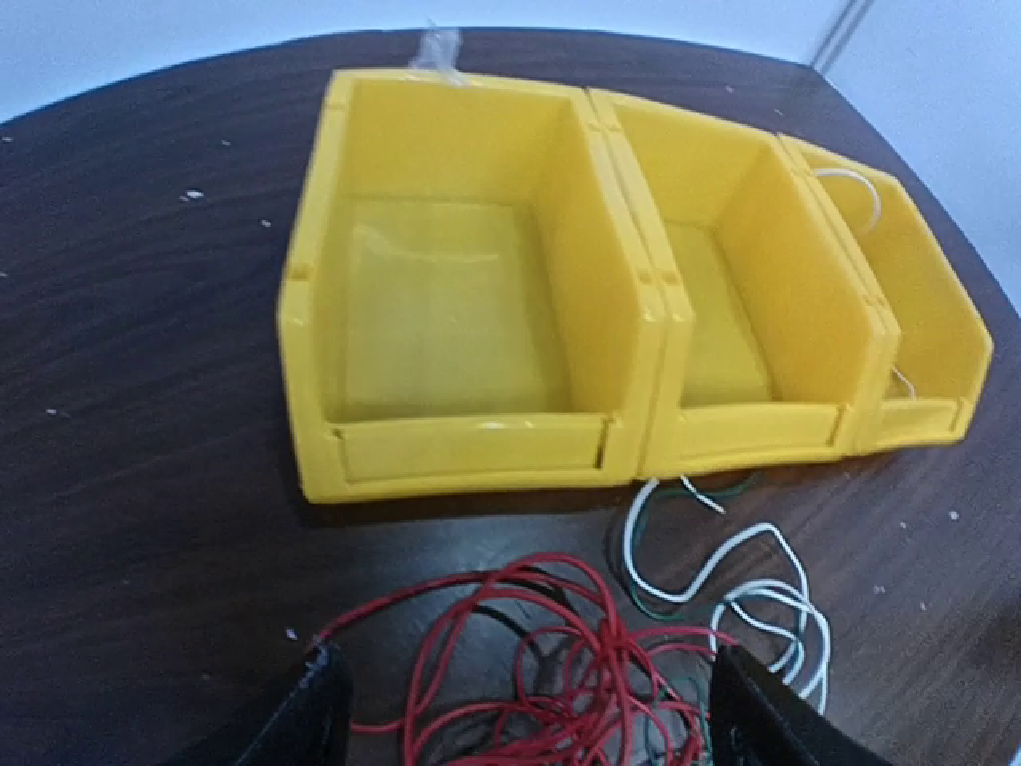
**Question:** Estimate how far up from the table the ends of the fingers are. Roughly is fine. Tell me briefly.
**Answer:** To bring its tips level with the table, the hand must descend 0.10 metres.

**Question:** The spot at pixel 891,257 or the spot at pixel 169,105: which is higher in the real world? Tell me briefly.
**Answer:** The one that's higher is the spot at pixel 891,257.

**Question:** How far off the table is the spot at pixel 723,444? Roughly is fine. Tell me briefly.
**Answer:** Relative to the table, the height of the spot at pixel 723,444 is 0.04 metres.

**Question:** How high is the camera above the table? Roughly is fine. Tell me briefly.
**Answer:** The lens's height over the table is 0.21 metres.

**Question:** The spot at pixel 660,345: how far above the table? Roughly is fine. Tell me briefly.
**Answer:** The spot at pixel 660,345 is 0.07 metres above the table.

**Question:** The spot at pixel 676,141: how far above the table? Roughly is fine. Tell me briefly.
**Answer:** The spot at pixel 676,141 is 0.06 metres above the table.

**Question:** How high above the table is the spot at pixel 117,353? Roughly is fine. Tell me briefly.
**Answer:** Relative to the table, the height of the spot at pixel 117,353 is 0.00 metres.

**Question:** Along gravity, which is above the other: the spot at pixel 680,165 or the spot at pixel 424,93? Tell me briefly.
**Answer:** The one that's higher is the spot at pixel 424,93.

